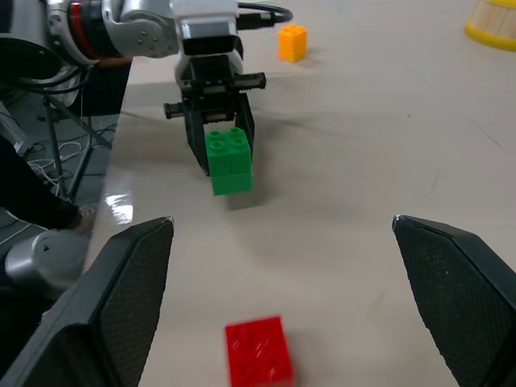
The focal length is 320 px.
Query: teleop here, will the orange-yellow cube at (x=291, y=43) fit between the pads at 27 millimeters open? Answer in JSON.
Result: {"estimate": false}
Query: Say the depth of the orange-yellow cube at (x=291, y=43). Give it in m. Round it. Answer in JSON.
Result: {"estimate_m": 0.45}
